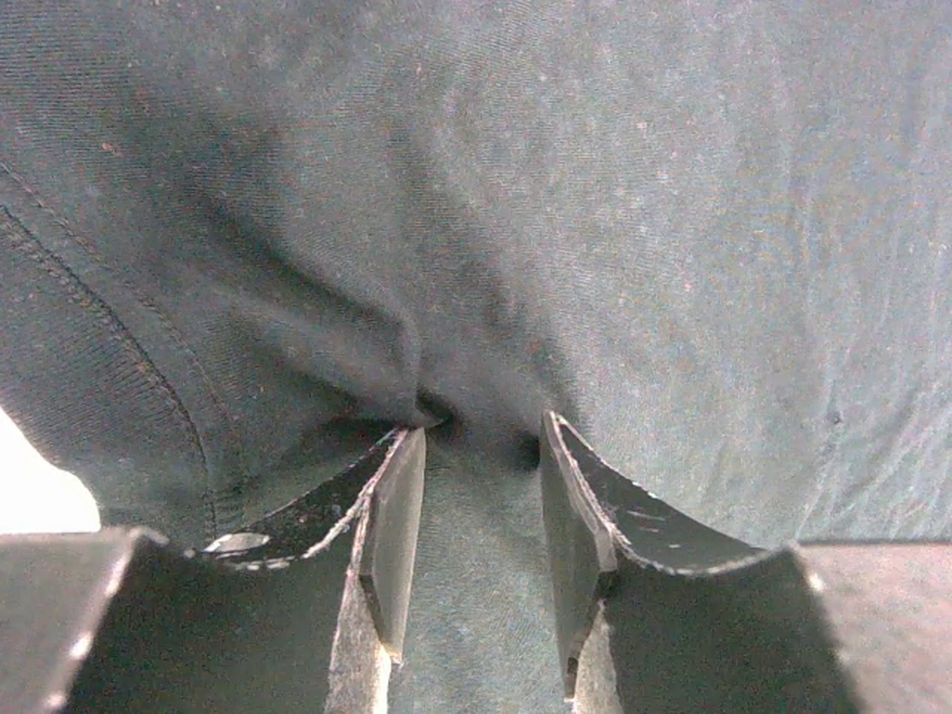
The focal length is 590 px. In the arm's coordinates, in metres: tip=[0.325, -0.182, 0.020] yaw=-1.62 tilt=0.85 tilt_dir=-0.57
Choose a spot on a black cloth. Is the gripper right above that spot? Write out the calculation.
Black cloth: pixel (302, 226)
Spot straight below the gripper: (464, 425)
Error right in the image ≈ -0.040 m
Error up in the image ≈ 0.051 m
Image right, in the arm's axes = (cos(yaw), sin(yaw)) = (cos(-1.62), sin(-1.62)) = (-0.049, -0.999)
Image up, in the arm's axes = (-sin(yaw), cos(yaw)) = (0.999, -0.049)
Move = error right × image right + error up × image up = -0.040 × (-0.049, -0.999) + 0.051 × (0.999, -0.049) = (0.053, 0.037) m
Goal = tip + move = (0.325, -0.182) + (0.053, 0.037) = (0.378, -0.145) m
Length of the move = √(0.053² + 0.037²) = 0.065 m
Lined up (within 0.02 m)? 0.065 ≥ 0.02, so no
